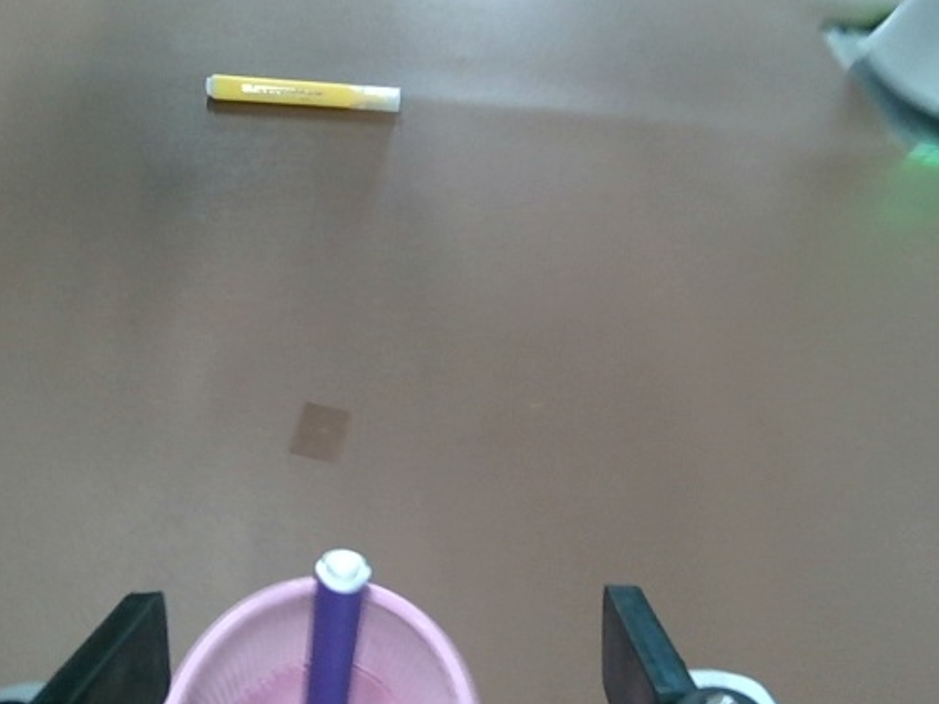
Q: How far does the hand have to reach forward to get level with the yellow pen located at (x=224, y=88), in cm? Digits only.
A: 37.2
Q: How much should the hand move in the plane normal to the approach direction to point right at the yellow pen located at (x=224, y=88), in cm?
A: 13.9 to the left / 19.8 up
